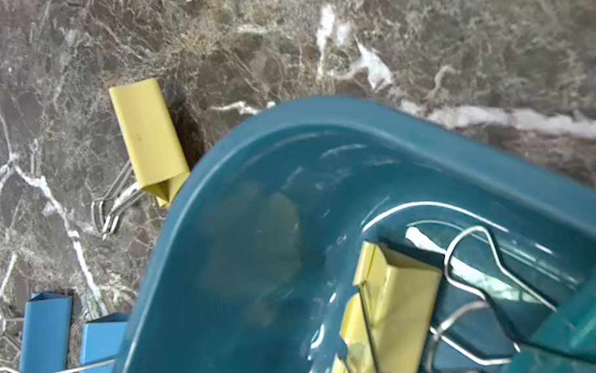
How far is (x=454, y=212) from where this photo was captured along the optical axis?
12.9 centimetres

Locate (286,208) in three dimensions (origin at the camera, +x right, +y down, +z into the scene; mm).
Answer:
(-2, 5, 128)

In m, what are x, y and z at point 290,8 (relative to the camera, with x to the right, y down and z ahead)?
(-0.002, -0.069, 0.184)

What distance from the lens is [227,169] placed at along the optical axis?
0.349 ft

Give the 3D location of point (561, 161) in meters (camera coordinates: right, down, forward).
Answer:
(0.076, -0.006, 0.114)

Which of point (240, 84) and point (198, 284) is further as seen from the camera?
point (240, 84)

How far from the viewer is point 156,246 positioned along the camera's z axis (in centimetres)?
11.8

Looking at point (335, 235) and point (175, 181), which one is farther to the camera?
point (175, 181)

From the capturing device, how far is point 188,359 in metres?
0.13

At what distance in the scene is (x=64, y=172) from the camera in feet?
0.95

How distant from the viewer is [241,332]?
0.14m

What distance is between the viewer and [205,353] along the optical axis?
0.14 meters

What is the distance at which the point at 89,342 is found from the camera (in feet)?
0.73

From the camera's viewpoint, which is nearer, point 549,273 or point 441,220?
point 549,273

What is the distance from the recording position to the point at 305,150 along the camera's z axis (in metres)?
0.10

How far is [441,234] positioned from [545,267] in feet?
0.10

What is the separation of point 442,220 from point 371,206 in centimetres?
2.3

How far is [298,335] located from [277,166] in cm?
7.2

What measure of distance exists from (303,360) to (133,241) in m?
0.12

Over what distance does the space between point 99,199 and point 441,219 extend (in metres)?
0.19

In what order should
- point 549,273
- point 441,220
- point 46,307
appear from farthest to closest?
point 46,307 > point 441,220 > point 549,273

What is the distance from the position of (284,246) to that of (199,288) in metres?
0.03

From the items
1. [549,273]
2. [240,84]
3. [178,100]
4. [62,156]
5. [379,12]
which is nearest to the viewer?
[549,273]
